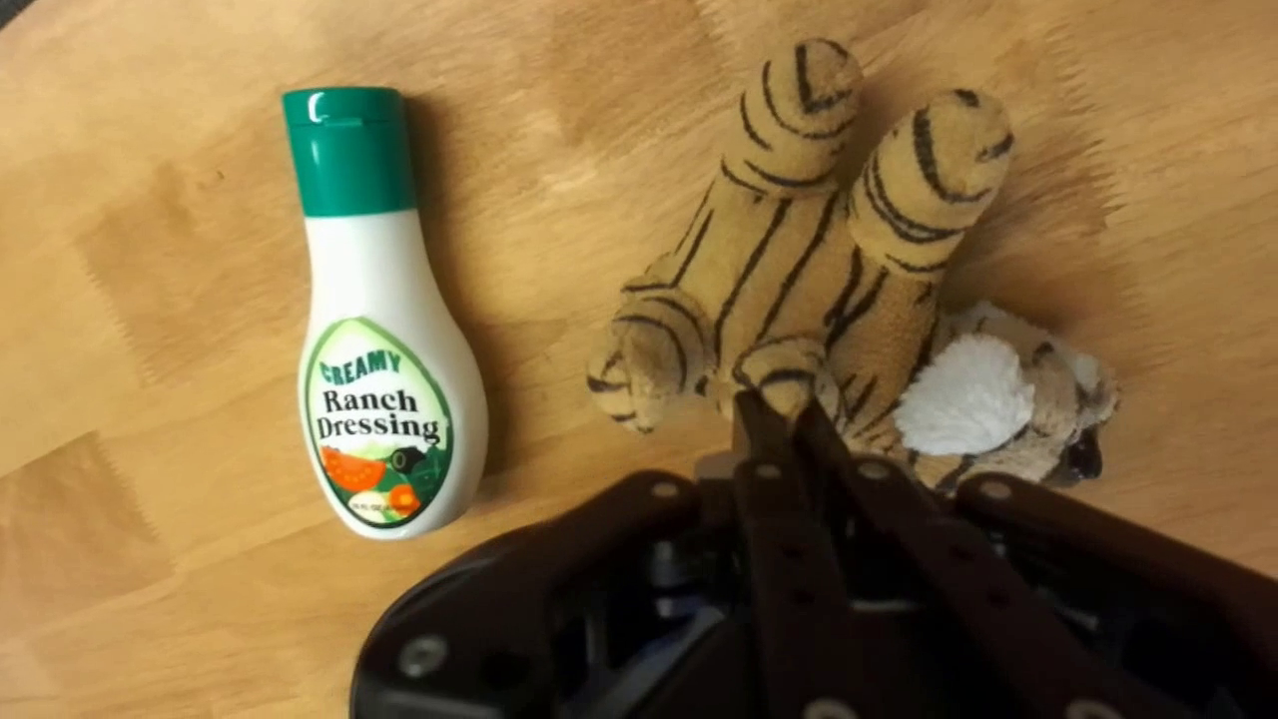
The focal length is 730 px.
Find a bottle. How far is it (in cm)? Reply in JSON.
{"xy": [392, 402], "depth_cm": 23.8}
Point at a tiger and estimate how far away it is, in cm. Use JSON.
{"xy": [783, 308], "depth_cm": 18.1}
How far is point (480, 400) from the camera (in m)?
0.256
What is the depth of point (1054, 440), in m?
0.176
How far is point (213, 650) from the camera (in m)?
0.356
